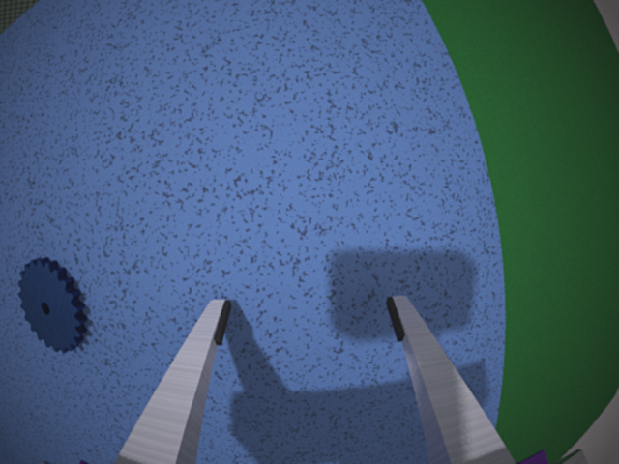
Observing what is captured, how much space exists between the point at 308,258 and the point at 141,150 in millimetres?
89

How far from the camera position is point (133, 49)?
9.6cm

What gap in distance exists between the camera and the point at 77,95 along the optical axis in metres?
0.094

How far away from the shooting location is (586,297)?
125.4 cm

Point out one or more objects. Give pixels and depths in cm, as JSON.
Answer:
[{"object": "gear", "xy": [60, 301], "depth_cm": 9.6}]

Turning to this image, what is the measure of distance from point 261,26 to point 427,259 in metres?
0.139

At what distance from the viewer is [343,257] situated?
0.120 m

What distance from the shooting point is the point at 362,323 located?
124 millimetres

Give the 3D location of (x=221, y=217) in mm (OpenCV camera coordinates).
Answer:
(-37, -6, 111)

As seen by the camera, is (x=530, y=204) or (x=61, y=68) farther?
(x=530, y=204)

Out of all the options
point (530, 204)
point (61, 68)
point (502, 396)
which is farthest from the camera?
point (502, 396)

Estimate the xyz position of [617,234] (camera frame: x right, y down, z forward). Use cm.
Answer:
(266.8, 2.1, 128.6)

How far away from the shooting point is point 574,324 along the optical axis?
4.121 ft

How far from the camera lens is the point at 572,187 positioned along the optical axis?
1117mm

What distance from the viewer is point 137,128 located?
0.101 m

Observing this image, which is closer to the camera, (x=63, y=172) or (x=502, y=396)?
(x=63, y=172)

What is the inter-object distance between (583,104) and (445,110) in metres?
2.292

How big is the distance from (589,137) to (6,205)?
2.479 metres
